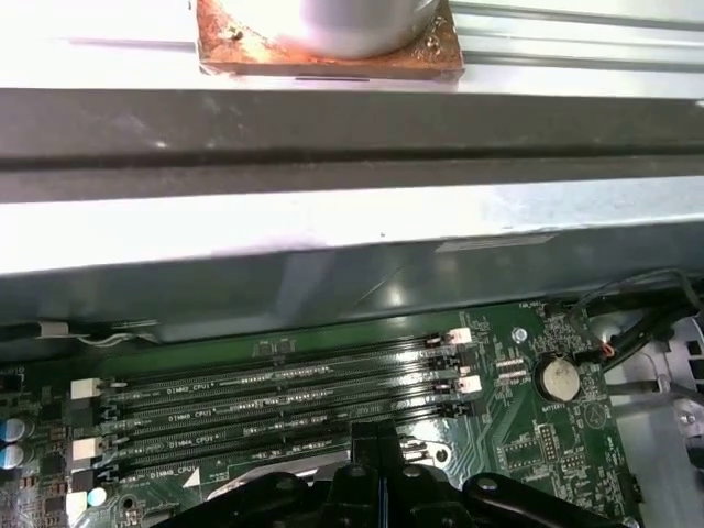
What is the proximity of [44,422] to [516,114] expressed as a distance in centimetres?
18.8

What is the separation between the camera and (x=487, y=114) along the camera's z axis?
0.176 ft

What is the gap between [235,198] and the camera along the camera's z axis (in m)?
0.045

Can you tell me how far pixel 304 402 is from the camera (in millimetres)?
182

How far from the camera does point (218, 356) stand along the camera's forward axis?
180mm

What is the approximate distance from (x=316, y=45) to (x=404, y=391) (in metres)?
0.187

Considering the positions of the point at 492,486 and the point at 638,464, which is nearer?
the point at 492,486

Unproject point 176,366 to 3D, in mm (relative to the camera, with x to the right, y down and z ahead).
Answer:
(-70, 40, 175)

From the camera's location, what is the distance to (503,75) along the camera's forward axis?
0.933 feet

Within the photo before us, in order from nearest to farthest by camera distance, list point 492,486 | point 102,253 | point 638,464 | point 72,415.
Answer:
point 102,253 < point 492,486 < point 72,415 < point 638,464

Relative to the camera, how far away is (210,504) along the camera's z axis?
0.306ft

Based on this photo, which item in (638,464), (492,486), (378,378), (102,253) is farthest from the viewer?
(638,464)

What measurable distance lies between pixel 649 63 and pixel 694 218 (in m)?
0.344

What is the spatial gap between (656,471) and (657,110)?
0.243 metres

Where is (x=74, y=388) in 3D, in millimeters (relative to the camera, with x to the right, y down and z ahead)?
(-96, 42, 151)

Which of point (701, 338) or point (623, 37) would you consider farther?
point (623, 37)

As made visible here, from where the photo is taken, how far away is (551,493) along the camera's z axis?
0.198 meters

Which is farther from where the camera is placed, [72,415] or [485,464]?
[485,464]

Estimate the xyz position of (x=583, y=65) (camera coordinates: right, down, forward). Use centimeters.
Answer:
(16.4, -14.3, 30.3)

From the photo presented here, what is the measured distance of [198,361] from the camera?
17.8 centimetres

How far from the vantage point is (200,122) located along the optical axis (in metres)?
0.045

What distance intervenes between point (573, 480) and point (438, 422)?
72mm

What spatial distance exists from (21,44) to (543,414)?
0.316m
